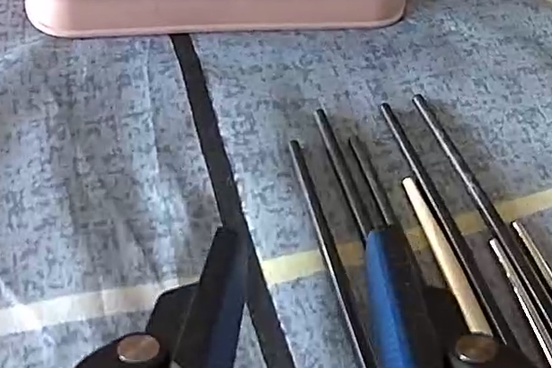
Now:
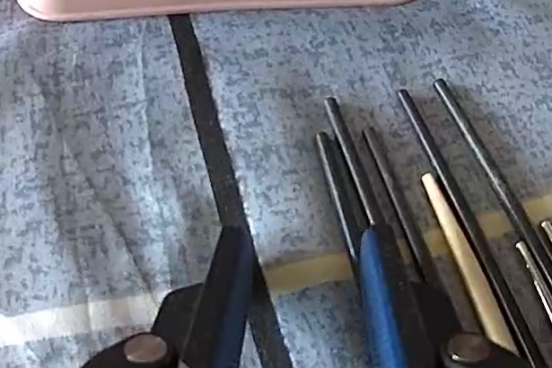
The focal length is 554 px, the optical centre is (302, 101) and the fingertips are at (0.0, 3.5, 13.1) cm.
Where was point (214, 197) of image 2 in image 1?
[215, 197]
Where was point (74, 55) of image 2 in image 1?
[84, 68]
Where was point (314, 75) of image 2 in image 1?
[304, 89]
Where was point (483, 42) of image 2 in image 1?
[457, 61]
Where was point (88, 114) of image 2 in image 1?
[99, 121]
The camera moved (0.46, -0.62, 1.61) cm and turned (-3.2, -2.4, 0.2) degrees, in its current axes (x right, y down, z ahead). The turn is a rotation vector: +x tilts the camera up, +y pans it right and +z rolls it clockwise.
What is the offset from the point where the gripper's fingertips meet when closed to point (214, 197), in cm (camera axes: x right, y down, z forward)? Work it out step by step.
Same point in image 1: (215, 197)
Lens distortion: small
With the camera's turn undone = (215, 197) rotated by (3.2, 2.4, -0.2) degrees = (240, 165)
Shift in y = 165 - 197 = -32 px
Pixels from centre = 165 - 101 = 64 px
Depth = (focal length * move down - pixels from centre * move ahead) / shift = (554 * (-0.62) - 64 * 1.61) / (-32) = (-343.48 - 103.04) / (-32) = -446.52 / (-32) = 14.0 cm
Right of the camera = (x - centre x) * depth / focal length = (214 - 302) * 14.0 / 554 = -2.2 cm
Down from the camera = (y - centre y) * depth / focal length = (197 - 101) * 14.0 / 554 = 2.4 cm
Offset = (right, down, depth) - fingertips = (-2.2, 2.4, 14.0) - (0.0, 3.5, 13.1) = (-2.2, -1.1, 0.9) cm
Is that point where the fingertips would close? maybe
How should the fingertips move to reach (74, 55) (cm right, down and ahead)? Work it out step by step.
Same point in image 1: (84, 68)
Lens distortion: significant, but it mostly cancels in the depth
With the camera's turn undone = (84, 68) rotated by (3.2, 2.4, -0.2) degrees = (109, 38)
Shift in x = 109 - 74 = 35 px
Pixels from centre = 109 - 302 = -193 px
Depth = (focal length * move right - pixels from centre * move ahead) / shift = (554 * 0.46 - (-193) * 1.61) / 35 = (254.84 - (-310.73)) / 35 = 565.57 / 35 = 16.2 cm
Right of the camera ~ -7.1 cm
Down from the camera ~ -1.4 cm
Offset = (right, down, depth) - fingertips = (-7.1, -1.4, 16.2) - (0.0, 3.5, 13.1) = (-7.1, -4.9, 3.1) cm
Is that point where the fingertips would close? no
